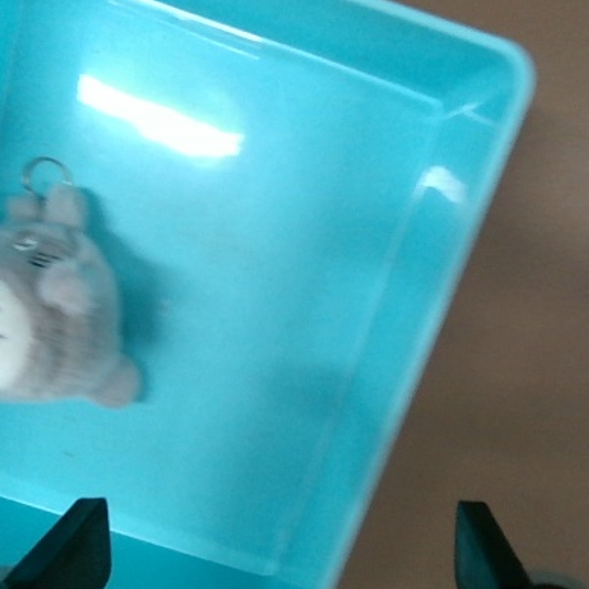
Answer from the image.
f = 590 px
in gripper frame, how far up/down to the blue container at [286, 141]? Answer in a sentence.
The up/down offset of the blue container at [286, 141] from the tool axis, in the gripper's own frame, is 14 centimeters up.
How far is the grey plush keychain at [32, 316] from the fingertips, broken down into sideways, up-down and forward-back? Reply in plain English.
12 centimeters left, 5 centimeters up and 10 centimeters forward in the gripper frame.
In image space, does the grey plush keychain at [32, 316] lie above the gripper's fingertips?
Yes.
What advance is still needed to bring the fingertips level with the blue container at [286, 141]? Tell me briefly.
Approx. 15 centimeters.
